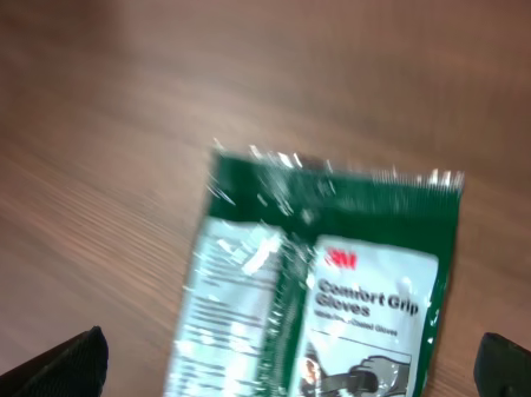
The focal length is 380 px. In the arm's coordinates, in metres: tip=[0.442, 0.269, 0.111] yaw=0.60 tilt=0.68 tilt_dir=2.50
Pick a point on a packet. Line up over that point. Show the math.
Packet: at (320, 272)
Spot straight below the gripper: (341, 322)
Error right in the picture ≈ -0.010 m
Error up in the picture ≈ 0.024 m
Picture right, in the arm's axes = (cos(yaw), sin(yaw)) = (cos(0.60), sin(0.60)) = (0.825, 0.565)
Picture up, in the arm's axes = (-sin(yaw), cos(yaw)) = (-0.565, 0.825)
Move = error right × picture right + error up × picture up = -0.010 × (0.825, 0.565) + 0.024 × (-0.565, 0.825) = (-0.022, 0.014) m
Goal = tip + move = (0.442, 0.269) + (-0.022, 0.014) = (0.420, 0.283) m
Distance to move = √((-0.022)² + 0.014²) = 0.026 m
Lined up to begin with (within 0.02 m)? 0.026 ≥ 0.02, so no
